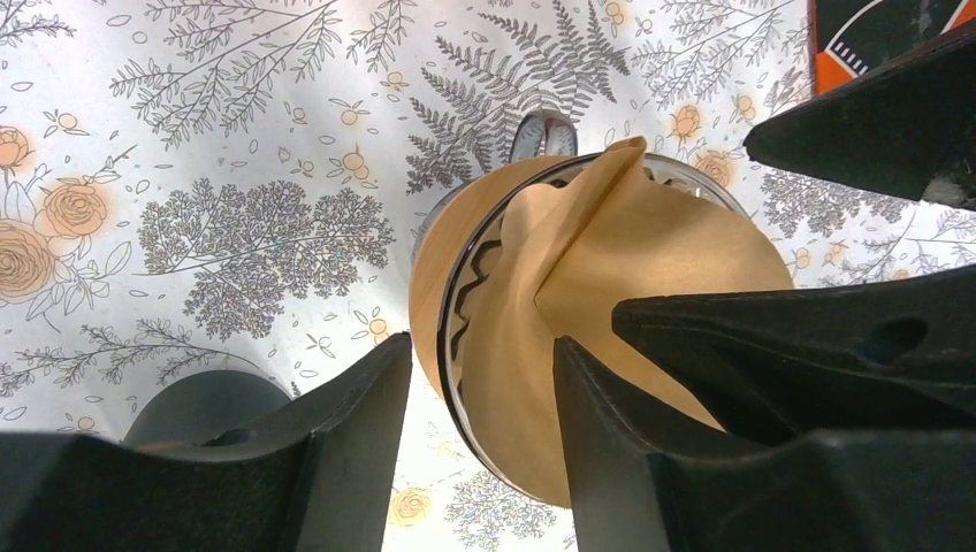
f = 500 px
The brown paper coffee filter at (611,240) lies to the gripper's right.
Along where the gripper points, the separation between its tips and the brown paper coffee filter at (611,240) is 1.4 cm.
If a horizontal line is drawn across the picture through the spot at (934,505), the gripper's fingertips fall above it.
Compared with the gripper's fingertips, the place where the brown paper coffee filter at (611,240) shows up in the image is higher.
